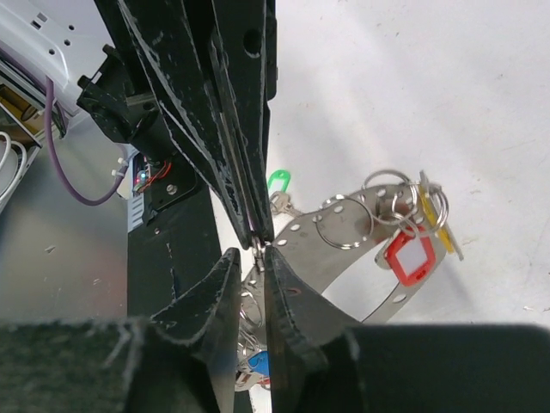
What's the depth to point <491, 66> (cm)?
I'd say 35.3 cm.

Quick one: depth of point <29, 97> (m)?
Around 0.683 m.

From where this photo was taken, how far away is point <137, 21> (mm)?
About 125 mm from the camera.

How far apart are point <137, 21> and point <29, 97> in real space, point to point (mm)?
It comes to 715 mm.

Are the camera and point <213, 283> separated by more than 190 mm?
No

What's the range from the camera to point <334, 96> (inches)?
Close to 16.8 in.

